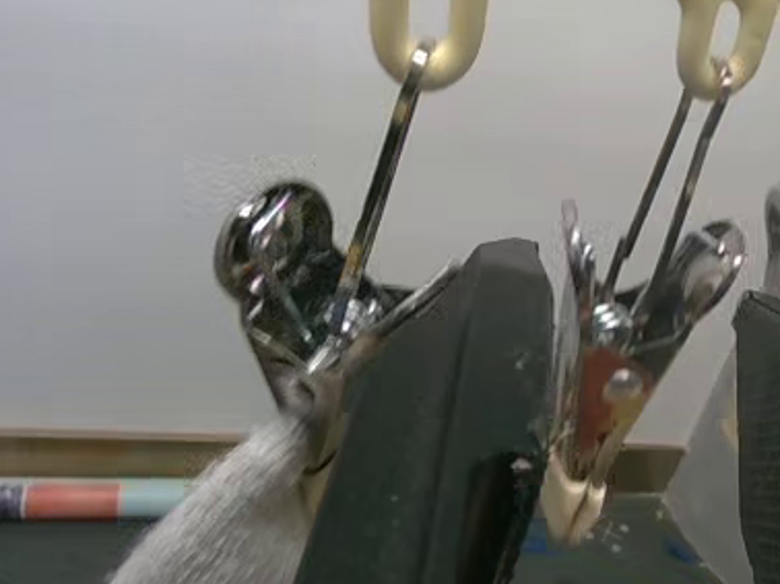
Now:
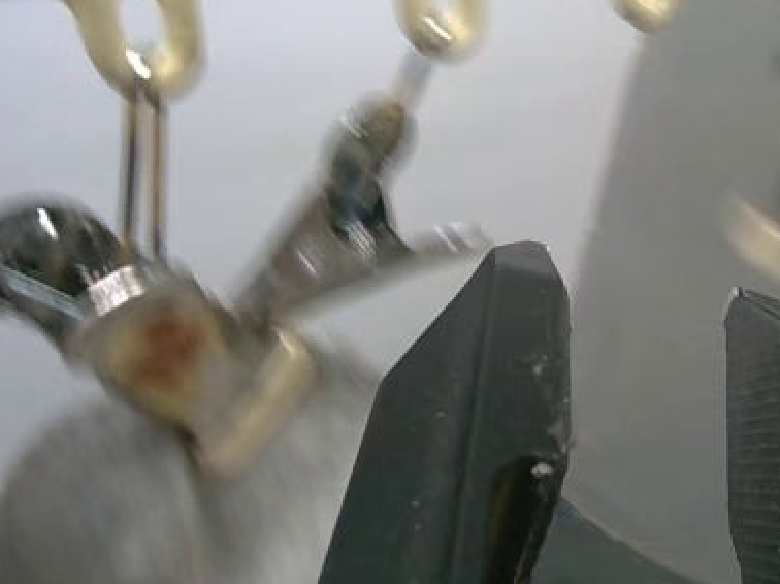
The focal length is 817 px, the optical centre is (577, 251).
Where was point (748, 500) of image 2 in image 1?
on the gripper
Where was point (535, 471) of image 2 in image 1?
on the gripper
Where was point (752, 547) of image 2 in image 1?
on the gripper
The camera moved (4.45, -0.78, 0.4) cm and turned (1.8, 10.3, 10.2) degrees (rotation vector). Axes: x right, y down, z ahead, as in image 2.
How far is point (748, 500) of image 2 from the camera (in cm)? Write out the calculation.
Match in image 1: it moves with the camera, so can't triangulate
Estimated depth ≈ 8.4 cm
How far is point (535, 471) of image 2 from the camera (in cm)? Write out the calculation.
Match in image 1: it moves with the camera, so can't triangulate
Estimated depth ≈ 6.5 cm
